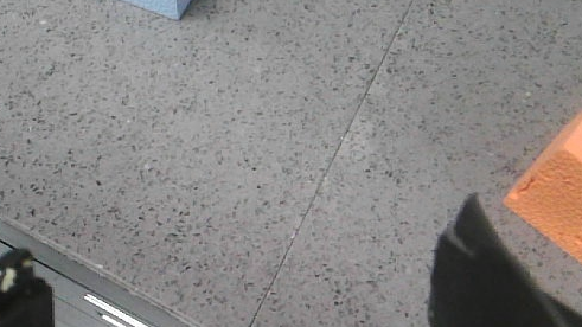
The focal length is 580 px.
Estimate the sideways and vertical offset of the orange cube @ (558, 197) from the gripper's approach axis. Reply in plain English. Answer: To line the gripper up with the orange cube @ (558, 197) in its own frame, it should move 14.7 cm right and 5.2 cm down.
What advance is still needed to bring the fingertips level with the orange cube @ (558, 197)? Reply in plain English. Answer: In the pointing direction, the distance still to close between the jaws and the orange cube @ (558, 197) is 14.2 cm.
